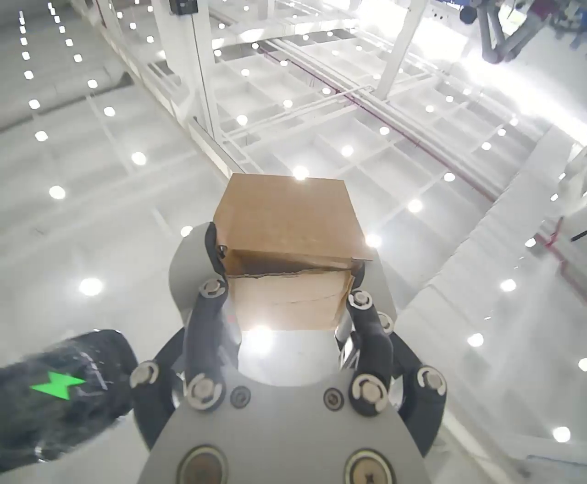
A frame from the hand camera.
Query: Does the camera see point (284,110) at a greater distance than point (152,340)?
Result: yes
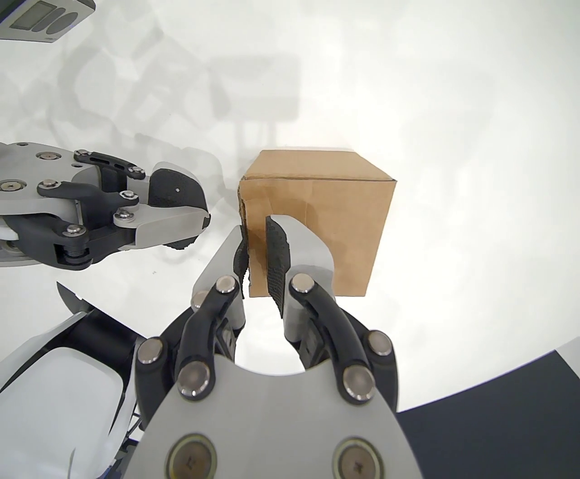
Query: Does the camera see point (321,53) at a greater distance than point (152,135)?
Result: no
